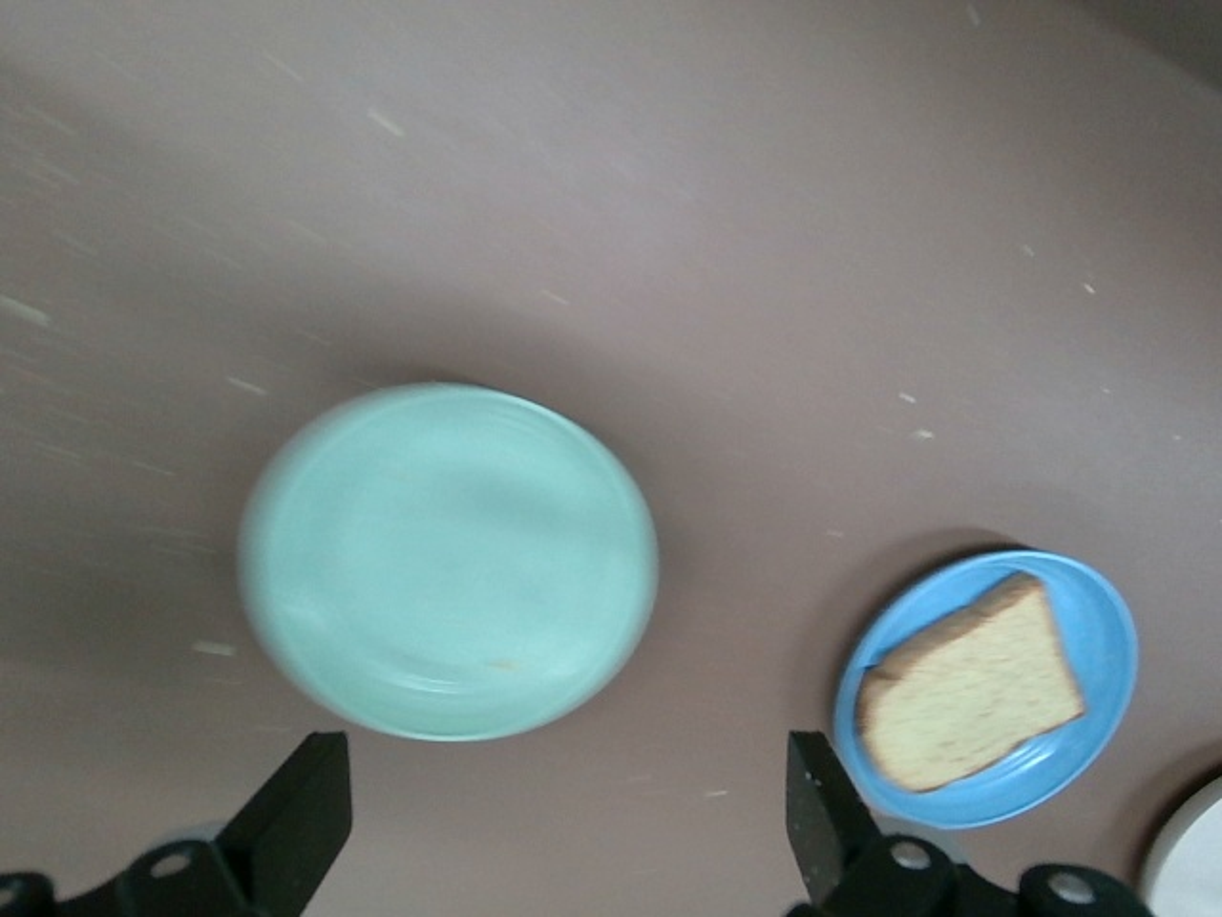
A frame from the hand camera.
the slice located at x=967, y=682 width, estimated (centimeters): 13.9
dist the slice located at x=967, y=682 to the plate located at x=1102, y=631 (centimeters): 10.0
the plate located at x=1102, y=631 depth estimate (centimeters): 47.0
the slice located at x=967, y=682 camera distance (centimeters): 45.4
